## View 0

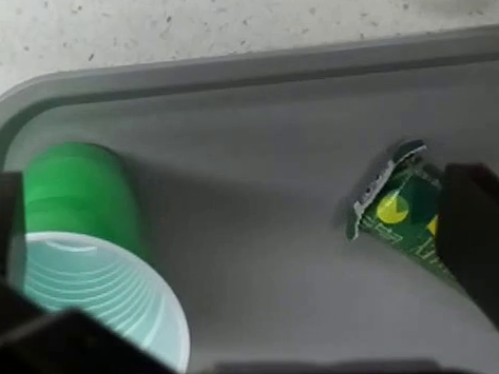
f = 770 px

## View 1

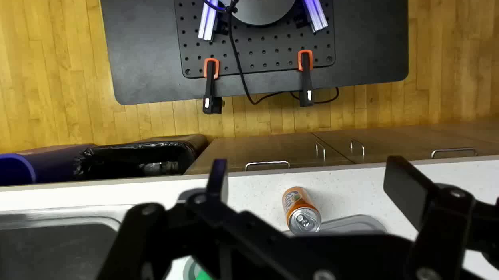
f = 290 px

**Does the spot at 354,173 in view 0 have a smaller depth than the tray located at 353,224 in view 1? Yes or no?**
Yes.

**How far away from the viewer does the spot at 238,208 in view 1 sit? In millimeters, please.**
581 mm.

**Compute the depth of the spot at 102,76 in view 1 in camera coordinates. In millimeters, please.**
1442 mm.

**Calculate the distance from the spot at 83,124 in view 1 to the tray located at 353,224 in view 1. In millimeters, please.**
1390 mm.

